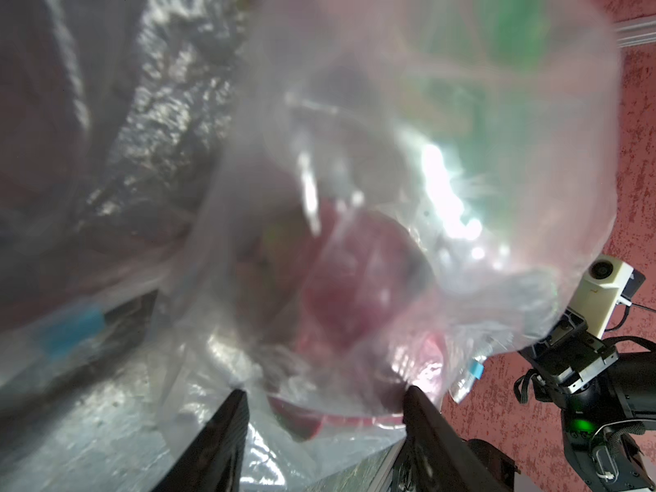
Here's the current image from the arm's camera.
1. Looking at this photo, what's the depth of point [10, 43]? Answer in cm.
Point [10, 43] sits about 6.4 cm away.
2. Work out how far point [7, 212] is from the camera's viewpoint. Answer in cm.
About 6.8 cm.
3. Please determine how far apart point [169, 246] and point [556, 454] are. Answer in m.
~0.924 m
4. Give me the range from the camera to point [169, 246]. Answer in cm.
10.1 cm, roughly.
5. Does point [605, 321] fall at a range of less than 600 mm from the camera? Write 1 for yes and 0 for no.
1
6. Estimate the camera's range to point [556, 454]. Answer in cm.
Close to 64.9 cm.
